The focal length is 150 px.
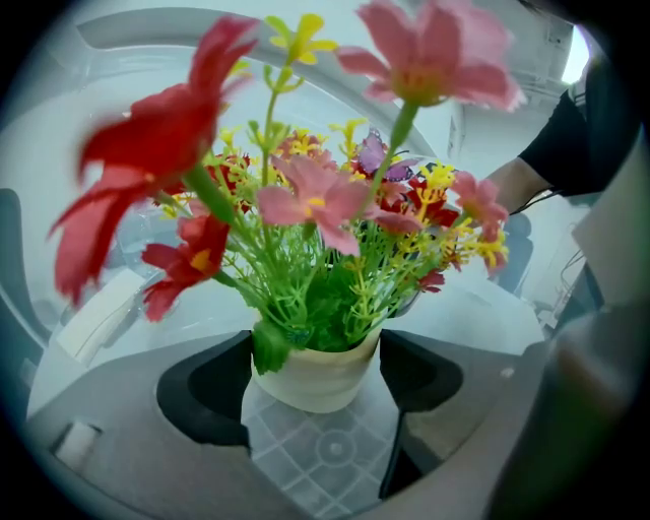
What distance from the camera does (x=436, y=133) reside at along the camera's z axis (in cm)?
102.4

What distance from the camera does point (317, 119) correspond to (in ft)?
1.910

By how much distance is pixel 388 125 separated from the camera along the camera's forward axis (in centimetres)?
85.3

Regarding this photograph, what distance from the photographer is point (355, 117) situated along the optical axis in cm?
68.9

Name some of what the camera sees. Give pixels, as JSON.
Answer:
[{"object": "cream pot", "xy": [317, 371]}]
